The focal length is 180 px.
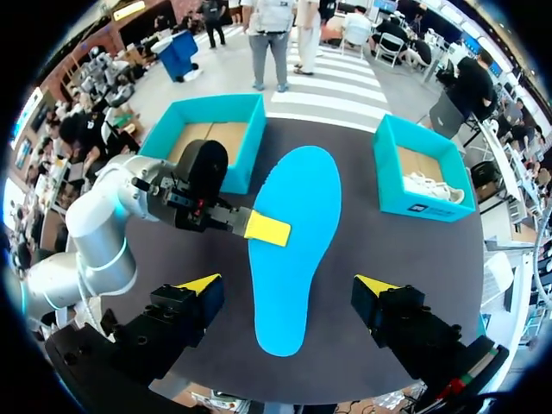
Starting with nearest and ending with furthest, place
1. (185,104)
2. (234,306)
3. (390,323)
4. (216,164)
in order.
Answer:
1. (390,323)
2. (216,164)
3. (234,306)
4. (185,104)

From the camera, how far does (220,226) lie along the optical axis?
177 millimetres

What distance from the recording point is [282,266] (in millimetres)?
173

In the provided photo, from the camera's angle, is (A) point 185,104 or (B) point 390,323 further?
(A) point 185,104

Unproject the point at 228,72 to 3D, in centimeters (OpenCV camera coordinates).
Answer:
(-89.6, -208.3, 201.6)

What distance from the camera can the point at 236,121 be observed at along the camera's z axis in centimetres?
60.6

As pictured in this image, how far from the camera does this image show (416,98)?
2.022m

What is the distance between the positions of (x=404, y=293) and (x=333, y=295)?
1.345ft

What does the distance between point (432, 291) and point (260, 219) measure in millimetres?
632

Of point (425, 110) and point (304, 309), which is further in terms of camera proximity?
point (425, 110)

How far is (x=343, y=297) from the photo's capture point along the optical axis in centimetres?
43.4

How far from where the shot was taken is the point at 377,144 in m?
0.551

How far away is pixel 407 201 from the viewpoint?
0.420 m

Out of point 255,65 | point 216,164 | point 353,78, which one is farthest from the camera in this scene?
point 353,78

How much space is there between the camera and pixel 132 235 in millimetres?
471

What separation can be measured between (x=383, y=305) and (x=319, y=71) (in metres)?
2.916

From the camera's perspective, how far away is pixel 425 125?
1.762 metres

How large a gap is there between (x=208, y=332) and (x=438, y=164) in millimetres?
1064

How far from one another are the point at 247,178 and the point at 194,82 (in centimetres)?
273.7

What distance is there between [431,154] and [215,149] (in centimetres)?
82.3

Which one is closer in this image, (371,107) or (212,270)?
(212,270)

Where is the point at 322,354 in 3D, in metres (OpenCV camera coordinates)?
(0.093, 0.387, 0.379)

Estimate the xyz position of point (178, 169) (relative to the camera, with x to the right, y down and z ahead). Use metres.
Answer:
(-0.124, -0.048, 0.174)
